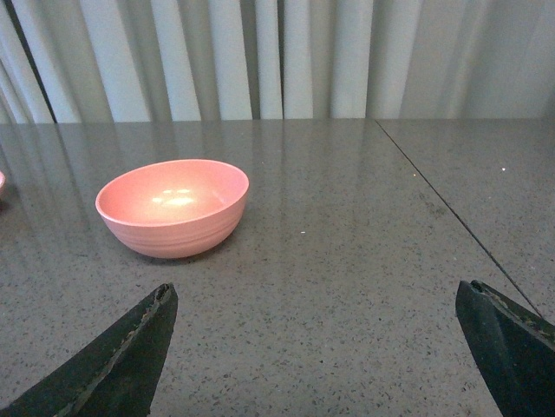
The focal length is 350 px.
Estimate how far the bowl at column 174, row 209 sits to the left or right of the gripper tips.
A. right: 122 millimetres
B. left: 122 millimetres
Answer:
B.
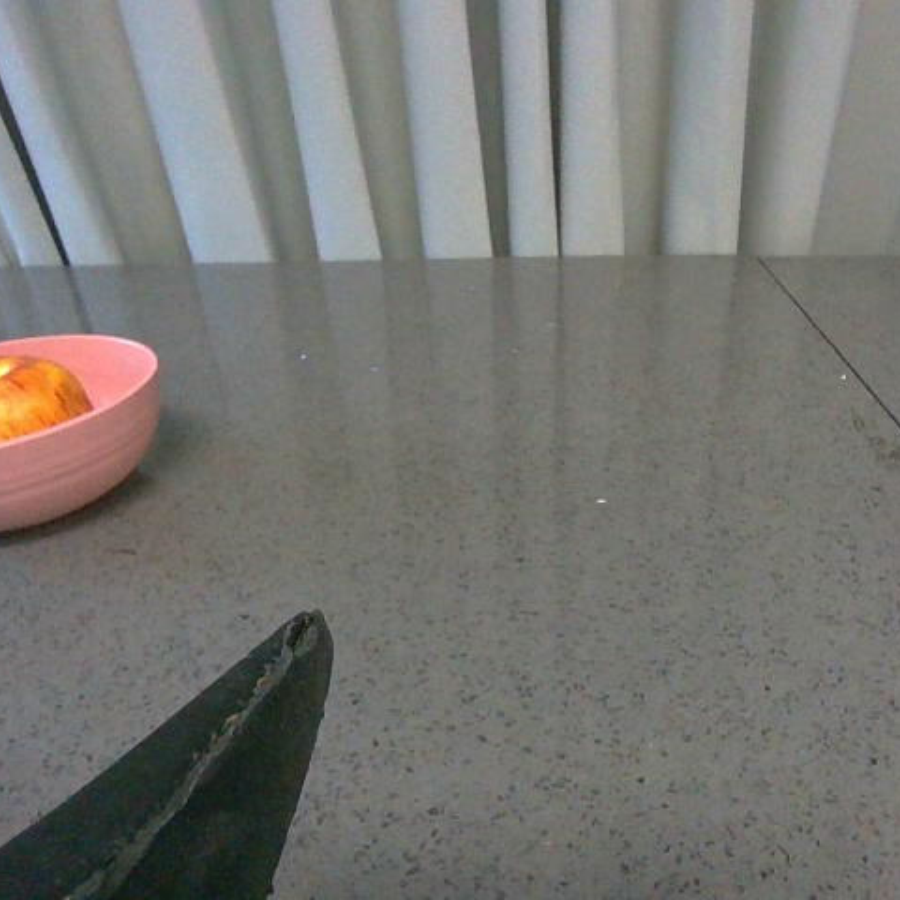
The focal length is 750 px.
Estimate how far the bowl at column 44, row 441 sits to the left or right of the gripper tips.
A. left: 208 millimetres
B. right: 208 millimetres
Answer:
A.
